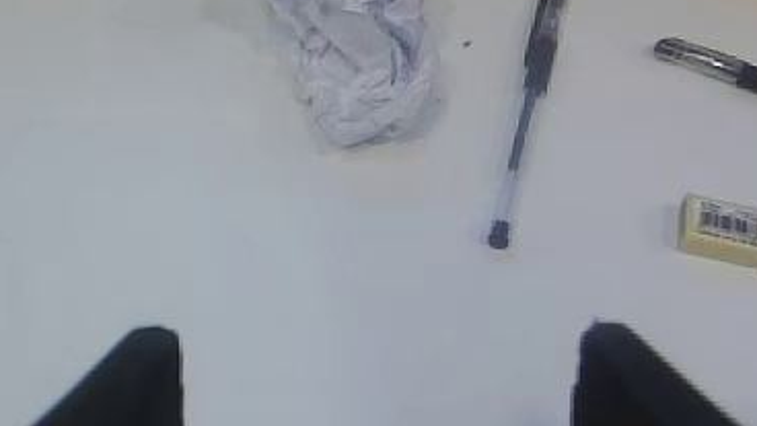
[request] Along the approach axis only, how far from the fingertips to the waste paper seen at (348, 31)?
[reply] approximately 305mm
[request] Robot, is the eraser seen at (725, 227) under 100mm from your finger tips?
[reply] no
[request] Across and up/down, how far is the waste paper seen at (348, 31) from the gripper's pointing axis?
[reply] 9mm left; 39mm down
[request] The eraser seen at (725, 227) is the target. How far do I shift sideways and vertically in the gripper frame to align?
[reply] 139mm right; 105mm down
